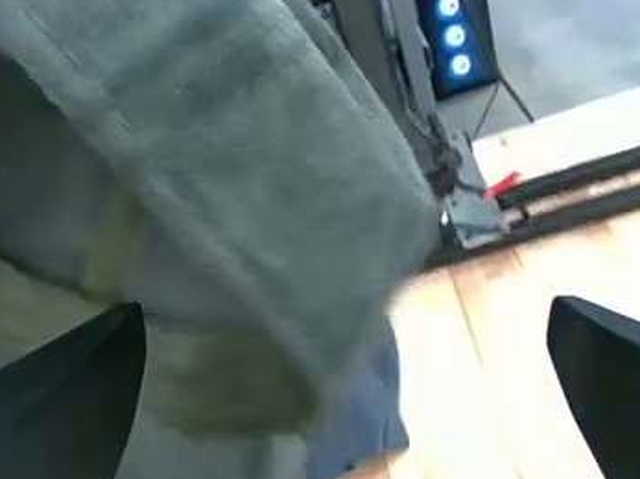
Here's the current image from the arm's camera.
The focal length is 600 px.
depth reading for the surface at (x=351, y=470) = 19.7 inches
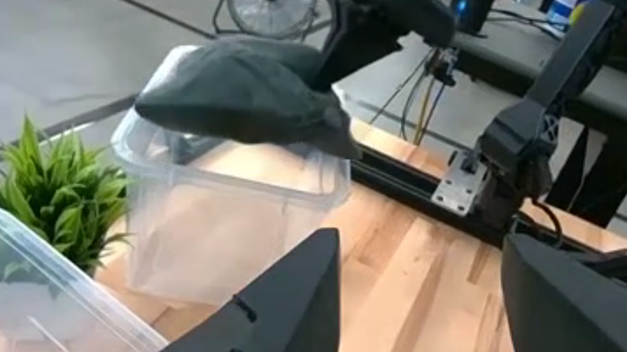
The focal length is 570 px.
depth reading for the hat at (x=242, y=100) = 16.9 inches
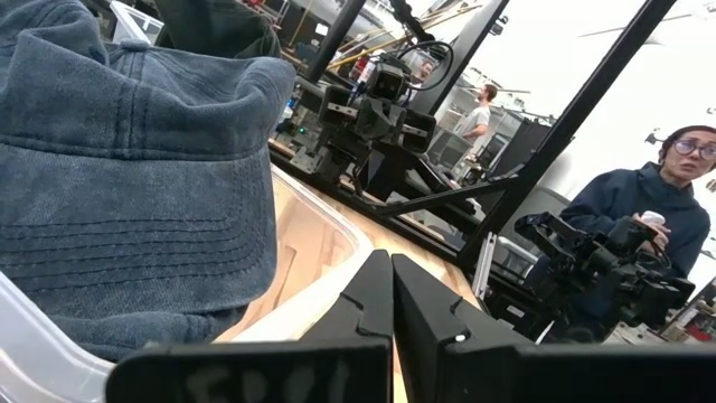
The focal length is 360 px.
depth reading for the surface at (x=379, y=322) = 2.6 inches
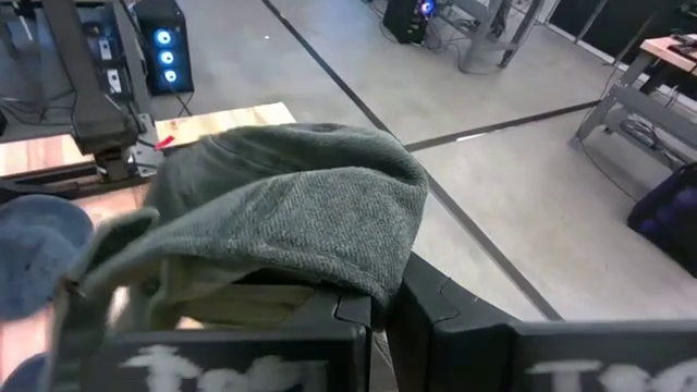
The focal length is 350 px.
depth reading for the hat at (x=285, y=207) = 3.4 inches
